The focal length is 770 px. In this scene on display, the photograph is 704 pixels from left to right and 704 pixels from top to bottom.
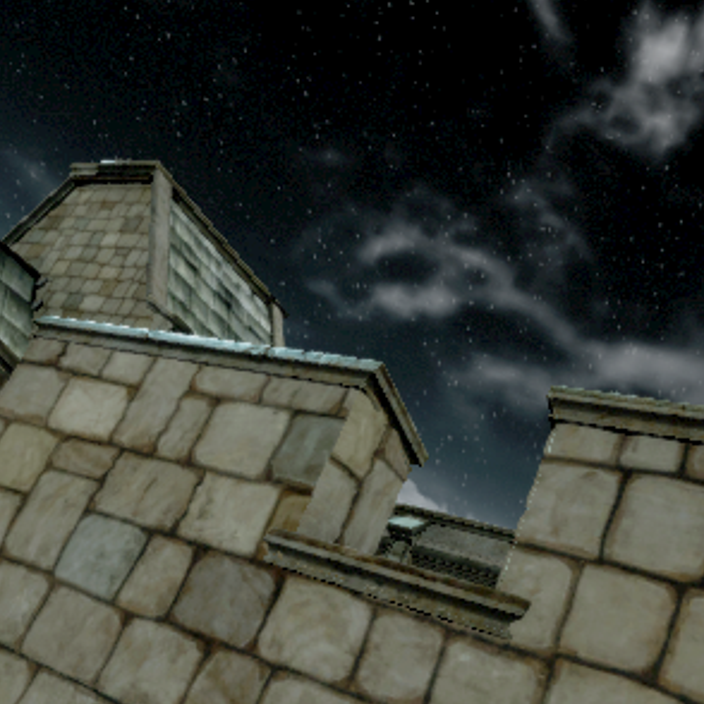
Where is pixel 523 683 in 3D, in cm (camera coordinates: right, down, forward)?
(56, 108, 231)

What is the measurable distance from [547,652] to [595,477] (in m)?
0.64

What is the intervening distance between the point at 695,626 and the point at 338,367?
6.08ft

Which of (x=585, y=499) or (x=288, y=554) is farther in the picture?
(x=288, y=554)

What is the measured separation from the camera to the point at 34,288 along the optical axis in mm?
15550

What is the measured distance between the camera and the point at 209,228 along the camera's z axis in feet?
55.4

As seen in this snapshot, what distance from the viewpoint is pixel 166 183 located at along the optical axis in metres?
15.9

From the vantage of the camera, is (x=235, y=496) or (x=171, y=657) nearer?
(x=171, y=657)

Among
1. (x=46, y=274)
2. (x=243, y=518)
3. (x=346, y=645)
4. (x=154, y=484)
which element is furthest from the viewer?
(x=46, y=274)

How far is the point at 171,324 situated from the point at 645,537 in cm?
1135

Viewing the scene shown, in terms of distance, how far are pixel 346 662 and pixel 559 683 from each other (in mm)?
784

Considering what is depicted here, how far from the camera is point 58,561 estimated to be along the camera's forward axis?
142 inches

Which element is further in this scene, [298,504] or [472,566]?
[472,566]

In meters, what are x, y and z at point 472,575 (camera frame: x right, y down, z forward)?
(2.74, 5.10, 16.44)

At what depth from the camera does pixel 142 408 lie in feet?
12.9

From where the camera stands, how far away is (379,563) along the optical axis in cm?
279

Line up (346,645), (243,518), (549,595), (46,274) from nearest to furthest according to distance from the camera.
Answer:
(549,595) → (346,645) → (243,518) → (46,274)

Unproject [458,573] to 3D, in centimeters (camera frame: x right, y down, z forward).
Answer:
(245, 510, 1666)

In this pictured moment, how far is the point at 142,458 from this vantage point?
12.3 feet

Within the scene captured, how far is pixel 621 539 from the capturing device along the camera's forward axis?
244 centimetres

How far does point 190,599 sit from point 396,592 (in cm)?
93

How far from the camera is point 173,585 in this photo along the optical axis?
3202 millimetres

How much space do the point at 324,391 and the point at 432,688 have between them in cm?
143
